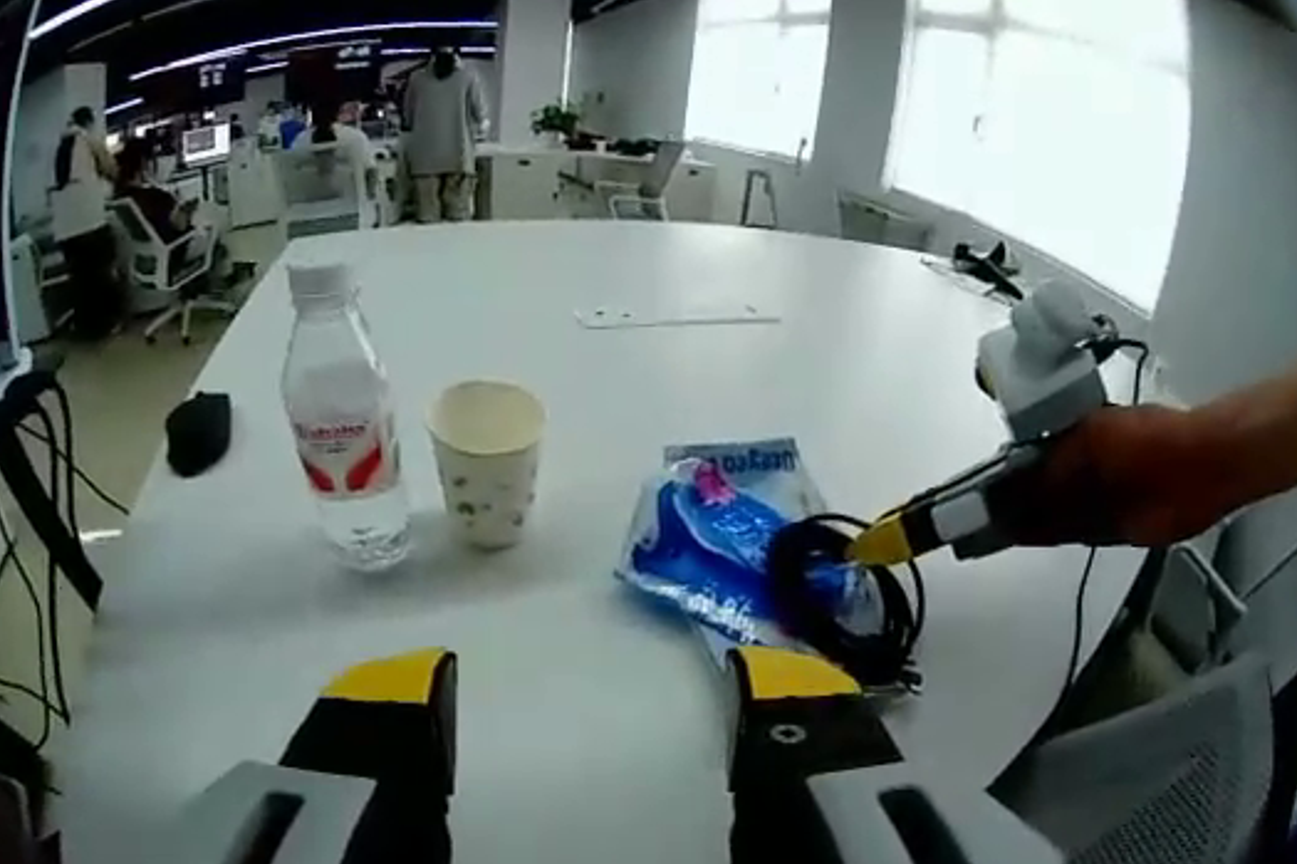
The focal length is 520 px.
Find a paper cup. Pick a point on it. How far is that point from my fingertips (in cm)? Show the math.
Where the fingertips would meet: at (581, 625), depth ≈ 12.4 cm
Paper cup: at (486, 427), depth ≈ 30.4 cm
Forward = object depth - fingertip depth = 30.4 - 12.4 = 18.0 cm
Right of the fingertips ≈ -6.0 cm
Down from the fingertips ≈ -4.9 cm
Distance = √(forward² + right² + down²) = √(18.0² + (-6.0)² + (-4.9)²) = 19.6 cm
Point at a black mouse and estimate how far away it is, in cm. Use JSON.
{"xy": [199, 422], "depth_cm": 33.4}
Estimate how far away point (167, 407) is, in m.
1.638
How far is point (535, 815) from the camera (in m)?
0.175
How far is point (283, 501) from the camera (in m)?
0.315
